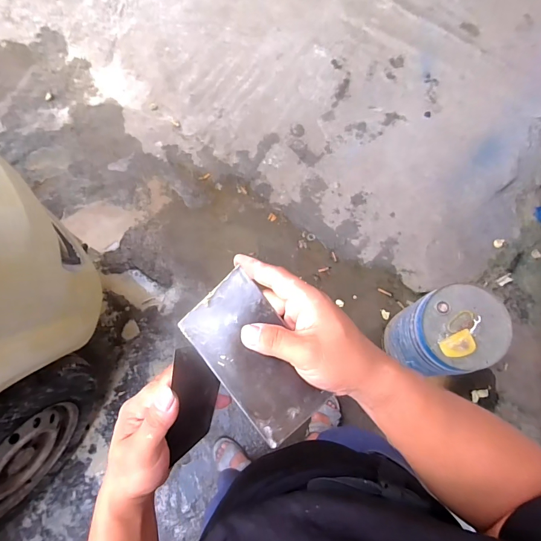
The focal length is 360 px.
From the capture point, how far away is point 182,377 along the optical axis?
0.929 ft

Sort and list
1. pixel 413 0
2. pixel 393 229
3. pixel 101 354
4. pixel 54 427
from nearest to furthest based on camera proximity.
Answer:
pixel 54 427
pixel 101 354
pixel 393 229
pixel 413 0

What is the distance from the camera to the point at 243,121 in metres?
1.678

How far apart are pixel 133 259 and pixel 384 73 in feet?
4.249

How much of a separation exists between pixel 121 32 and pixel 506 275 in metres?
2.045

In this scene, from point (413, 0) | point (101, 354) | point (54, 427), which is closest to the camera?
point (54, 427)

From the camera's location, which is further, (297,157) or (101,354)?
(297,157)

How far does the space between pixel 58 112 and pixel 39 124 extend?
0.102 m

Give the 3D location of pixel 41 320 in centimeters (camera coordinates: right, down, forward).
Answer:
(-50.2, 11.7, 77.2)

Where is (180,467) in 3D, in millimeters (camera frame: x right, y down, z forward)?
(-329, 721, 1205)

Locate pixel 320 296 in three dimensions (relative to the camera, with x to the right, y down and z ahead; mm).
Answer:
(39, 24, 284)

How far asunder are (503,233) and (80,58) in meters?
2.052

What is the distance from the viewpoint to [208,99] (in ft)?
5.650

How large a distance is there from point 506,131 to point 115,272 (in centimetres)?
171.4

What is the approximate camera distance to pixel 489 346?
104.8cm

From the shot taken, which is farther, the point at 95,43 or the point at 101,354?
the point at 95,43

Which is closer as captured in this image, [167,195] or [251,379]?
[251,379]

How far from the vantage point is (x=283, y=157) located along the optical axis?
163.6cm

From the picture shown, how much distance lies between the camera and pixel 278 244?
5.040ft

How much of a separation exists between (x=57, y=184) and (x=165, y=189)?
0.485 meters

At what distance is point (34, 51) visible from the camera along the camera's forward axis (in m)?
1.867

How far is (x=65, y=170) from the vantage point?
166.2 centimetres

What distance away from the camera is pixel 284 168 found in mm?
1625
